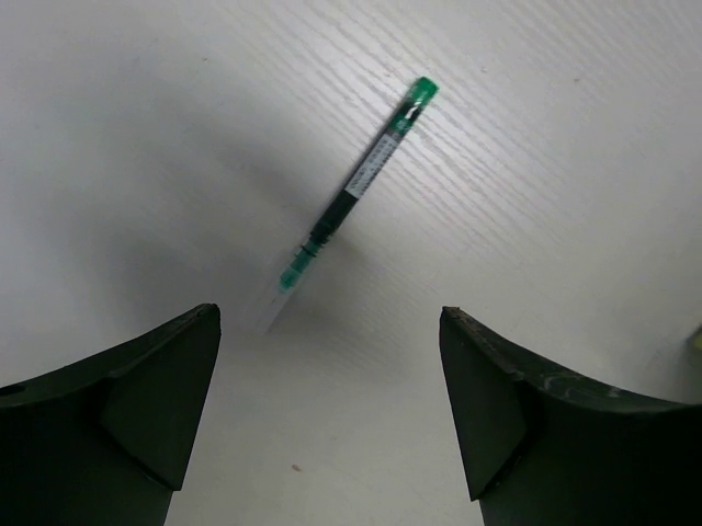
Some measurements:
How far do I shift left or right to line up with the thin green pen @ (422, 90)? 3.9 centimeters to the right
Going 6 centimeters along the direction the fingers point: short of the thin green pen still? yes
